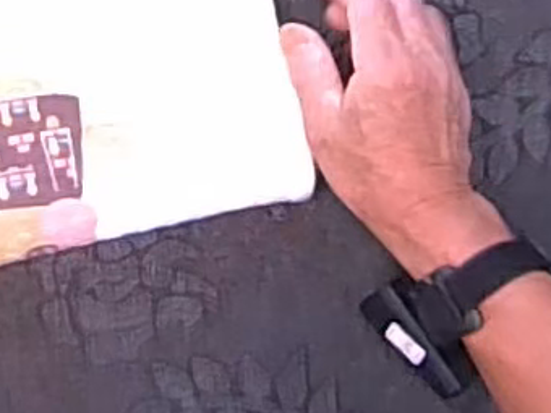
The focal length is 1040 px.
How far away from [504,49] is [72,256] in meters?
0.296

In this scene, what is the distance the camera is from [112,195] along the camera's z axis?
0.583m

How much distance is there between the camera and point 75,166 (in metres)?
0.571

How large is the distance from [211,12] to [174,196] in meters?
0.108

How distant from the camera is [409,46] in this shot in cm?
55.6

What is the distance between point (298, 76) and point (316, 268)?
12.6 centimetres

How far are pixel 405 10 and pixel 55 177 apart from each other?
21.3 cm

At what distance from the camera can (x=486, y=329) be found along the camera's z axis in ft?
1.688

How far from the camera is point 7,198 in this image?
562 mm

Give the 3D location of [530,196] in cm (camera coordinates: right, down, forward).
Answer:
(15.9, -0.6, 67.0)

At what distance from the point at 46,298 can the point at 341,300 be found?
7.05 inches

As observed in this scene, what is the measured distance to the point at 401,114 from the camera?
0.542 m

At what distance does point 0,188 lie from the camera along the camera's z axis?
22.10 inches

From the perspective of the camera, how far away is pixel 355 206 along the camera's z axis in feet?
1.817

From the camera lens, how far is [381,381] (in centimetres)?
65.4

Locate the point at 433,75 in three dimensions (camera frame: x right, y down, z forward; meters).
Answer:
(0.082, -0.069, 0.552)

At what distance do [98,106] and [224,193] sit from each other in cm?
9.2

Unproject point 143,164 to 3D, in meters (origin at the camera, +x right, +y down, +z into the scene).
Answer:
(-0.076, -0.024, 0.588)
